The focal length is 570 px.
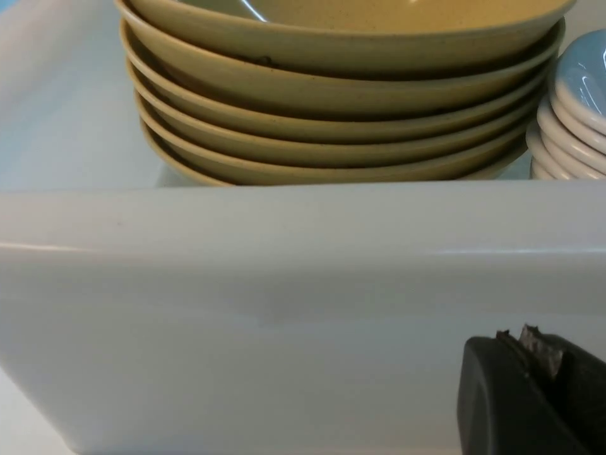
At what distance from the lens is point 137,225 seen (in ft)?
0.434

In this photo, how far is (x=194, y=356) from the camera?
0.593 feet

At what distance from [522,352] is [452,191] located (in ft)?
0.145

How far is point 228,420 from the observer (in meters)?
0.210

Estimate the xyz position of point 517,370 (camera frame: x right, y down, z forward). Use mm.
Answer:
(37, 25, 99)

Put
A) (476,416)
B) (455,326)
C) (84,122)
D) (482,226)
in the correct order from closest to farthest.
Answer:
(476,416)
(482,226)
(455,326)
(84,122)

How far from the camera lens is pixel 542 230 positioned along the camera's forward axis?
12.5cm

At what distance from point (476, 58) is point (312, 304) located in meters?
0.135

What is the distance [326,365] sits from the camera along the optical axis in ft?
0.589

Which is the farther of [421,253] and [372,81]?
[372,81]

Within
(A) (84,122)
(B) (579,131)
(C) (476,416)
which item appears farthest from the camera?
(A) (84,122)

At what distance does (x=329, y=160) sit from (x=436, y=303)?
0.373 ft

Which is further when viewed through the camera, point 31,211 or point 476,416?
point 31,211

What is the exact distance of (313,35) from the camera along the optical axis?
20.1 cm

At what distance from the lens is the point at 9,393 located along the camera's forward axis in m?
0.271

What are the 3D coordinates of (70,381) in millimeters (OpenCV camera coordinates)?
(-81, 54, 198)

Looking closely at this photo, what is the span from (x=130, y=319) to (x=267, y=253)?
2.60 inches

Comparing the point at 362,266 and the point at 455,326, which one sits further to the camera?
the point at 455,326

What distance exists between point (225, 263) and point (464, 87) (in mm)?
137

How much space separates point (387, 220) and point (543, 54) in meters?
0.151

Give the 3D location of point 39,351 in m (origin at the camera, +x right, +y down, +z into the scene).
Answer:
(-0.086, 0.041, 0.186)

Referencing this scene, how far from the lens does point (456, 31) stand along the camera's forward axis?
20.4 cm

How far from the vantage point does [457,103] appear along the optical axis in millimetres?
227
